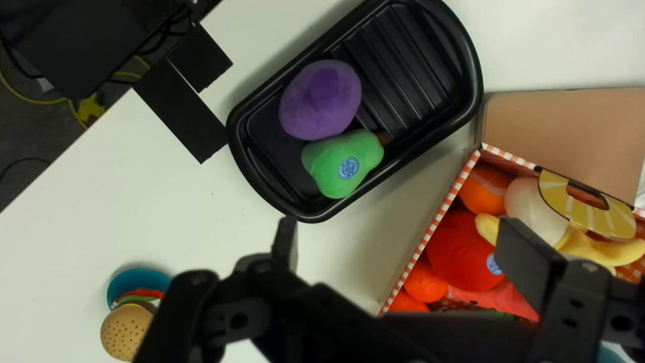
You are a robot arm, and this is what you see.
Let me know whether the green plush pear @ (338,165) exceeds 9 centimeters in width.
no
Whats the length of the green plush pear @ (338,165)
Maybe 7.4 centimeters.
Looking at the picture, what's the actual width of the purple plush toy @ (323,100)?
6.7 centimeters
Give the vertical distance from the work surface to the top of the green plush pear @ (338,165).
It reaches 5.8 centimeters.
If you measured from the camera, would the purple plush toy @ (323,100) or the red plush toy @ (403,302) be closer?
Should be the purple plush toy.
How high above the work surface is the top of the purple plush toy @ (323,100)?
It reaches 6.7 centimeters.
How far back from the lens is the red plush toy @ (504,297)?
It's about 37.2 centimeters away.
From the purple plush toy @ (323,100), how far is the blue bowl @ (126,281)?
It comes to 33.1 centimeters.
